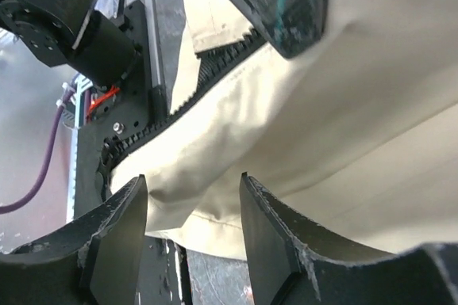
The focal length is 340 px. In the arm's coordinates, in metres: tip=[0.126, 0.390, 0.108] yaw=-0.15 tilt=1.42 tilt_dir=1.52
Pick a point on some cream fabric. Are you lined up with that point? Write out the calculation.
Cream fabric: at (379, 127)
Where the gripper would land if lowered straight down: (192, 183)
Gap right in the picture ≈ 0.077 m
Gap up in the picture ≈ 0.043 m
Picture right, in the arm's axes = (cos(yaw), sin(yaw)) = (cos(-0.15), sin(-0.15)) = (0.989, -0.149)
Picture up, in the arm's axes = (-sin(yaw), cos(yaw)) = (0.149, 0.989)
Move = gap right × picture right + gap up × picture up = 0.077 × (0.989, -0.149) + 0.043 × (0.149, 0.989) = (0.083, 0.031) m
Target = tip + move = (0.126, 0.390) + (0.083, 0.031) = (0.209, 0.421) m
Distance to move = √(0.083² + 0.031²) = 0.089 m
Lined up (within 0.02 m)? 0.089 ≥ 0.02, so no
